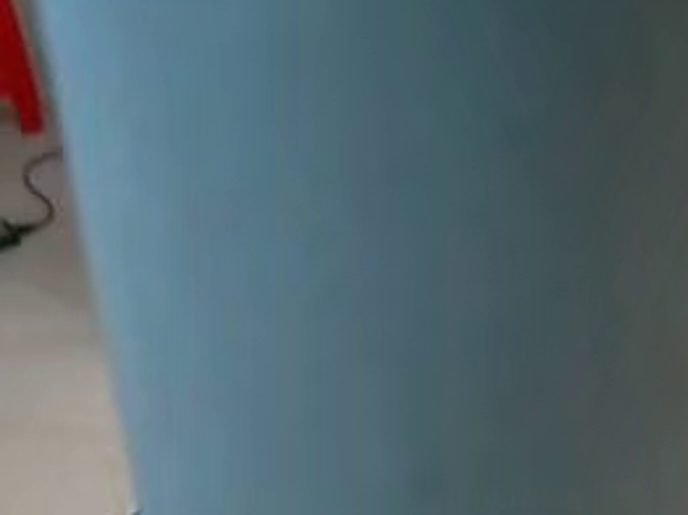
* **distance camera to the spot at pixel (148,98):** 47 mm.
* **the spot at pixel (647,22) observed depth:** 39 mm.
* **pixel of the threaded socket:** Threaded socket not visible.
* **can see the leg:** Yes.
